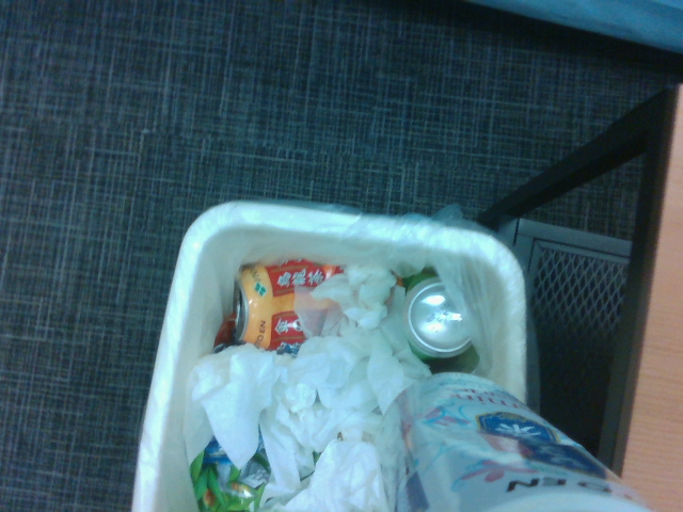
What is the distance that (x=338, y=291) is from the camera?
19.61 inches

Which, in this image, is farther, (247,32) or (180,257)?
(247,32)

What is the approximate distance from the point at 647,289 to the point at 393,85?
0.52 meters

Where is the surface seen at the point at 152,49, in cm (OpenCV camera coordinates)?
(-22.8, -24.0, 78.0)

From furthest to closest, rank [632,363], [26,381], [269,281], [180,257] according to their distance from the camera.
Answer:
[26,381] > [269,281] > [180,257] > [632,363]

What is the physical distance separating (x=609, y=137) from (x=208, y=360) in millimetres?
299

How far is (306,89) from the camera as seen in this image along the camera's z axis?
0.78 meters

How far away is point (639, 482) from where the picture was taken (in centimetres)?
31.5

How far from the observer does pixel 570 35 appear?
789 mm

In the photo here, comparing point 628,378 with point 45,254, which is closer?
point 628,378

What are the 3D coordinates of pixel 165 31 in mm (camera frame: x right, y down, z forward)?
(-211, -262, 782)

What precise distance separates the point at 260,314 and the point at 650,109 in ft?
0.96

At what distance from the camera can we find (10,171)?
30.20 inches

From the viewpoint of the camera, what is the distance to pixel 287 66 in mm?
783

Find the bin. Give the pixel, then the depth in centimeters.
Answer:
(178,321), 40.6 centimeters

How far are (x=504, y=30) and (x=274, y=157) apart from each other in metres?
0.32

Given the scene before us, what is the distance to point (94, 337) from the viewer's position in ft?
2.49

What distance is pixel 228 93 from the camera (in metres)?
0.78

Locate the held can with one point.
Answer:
(502, 449)
